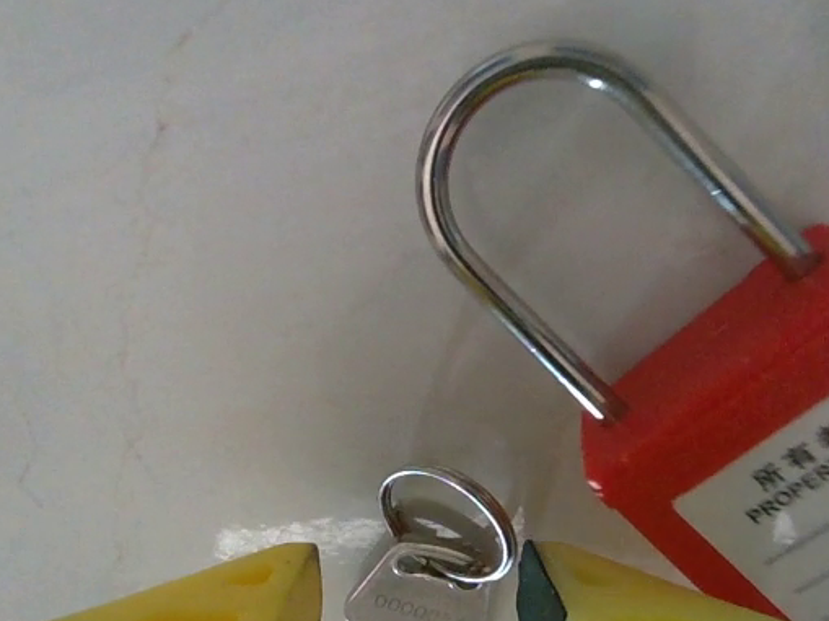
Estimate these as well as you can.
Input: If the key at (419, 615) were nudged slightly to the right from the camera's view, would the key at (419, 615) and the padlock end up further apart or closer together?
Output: closer together
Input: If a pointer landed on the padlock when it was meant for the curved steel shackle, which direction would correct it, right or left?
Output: left
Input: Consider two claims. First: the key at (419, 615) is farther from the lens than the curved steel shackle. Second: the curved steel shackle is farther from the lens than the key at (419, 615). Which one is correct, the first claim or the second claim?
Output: the first claim
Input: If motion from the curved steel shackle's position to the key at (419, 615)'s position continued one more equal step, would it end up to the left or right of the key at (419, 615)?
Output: left
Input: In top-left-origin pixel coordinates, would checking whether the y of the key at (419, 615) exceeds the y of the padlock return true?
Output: yes
